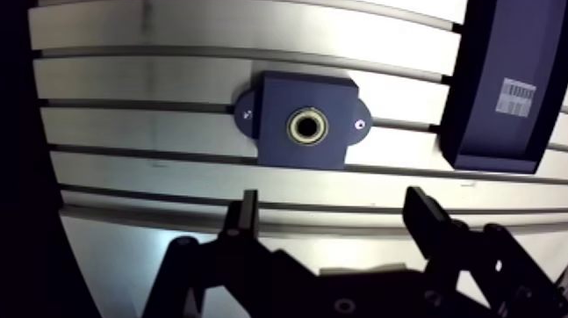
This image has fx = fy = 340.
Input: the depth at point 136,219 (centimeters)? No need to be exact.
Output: 33
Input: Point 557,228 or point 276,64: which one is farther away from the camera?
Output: point 557,228
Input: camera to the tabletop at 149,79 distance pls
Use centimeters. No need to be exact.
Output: 27
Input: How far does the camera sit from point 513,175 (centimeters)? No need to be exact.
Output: 34
